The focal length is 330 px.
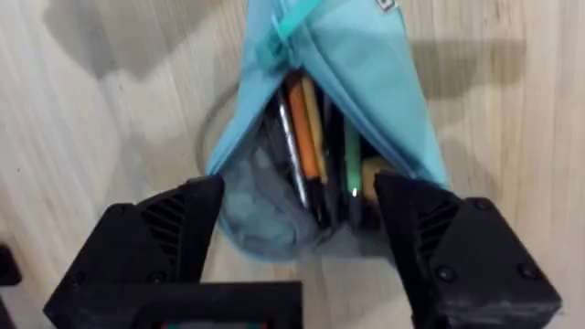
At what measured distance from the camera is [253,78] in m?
0.204

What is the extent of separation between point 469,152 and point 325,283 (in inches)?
6.54

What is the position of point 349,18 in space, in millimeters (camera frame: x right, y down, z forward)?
(30, -80, 190)

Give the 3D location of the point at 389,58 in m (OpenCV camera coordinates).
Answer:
(0.053, -0.058, 0.191)

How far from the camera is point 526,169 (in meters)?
0.248

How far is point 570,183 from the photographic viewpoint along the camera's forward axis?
24.7 centimetres

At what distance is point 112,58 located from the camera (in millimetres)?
268

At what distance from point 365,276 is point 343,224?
0.255 ft

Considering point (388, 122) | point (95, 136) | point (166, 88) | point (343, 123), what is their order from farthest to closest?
point (95, 136), point (166, 88), point (343, 123), point (388, 122)

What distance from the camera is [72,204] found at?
0.317m

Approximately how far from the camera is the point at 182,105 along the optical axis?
0.271 meters

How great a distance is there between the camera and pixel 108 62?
0.269 metres

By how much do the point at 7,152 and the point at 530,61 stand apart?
1.438 ft

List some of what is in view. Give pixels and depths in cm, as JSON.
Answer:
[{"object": "bag", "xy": [366, 63], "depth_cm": 18.6}]

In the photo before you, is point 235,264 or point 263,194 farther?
point 235,264

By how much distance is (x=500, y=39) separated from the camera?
0.735 feet

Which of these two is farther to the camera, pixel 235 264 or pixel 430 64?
pixel 235 264

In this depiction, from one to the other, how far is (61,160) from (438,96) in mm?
326
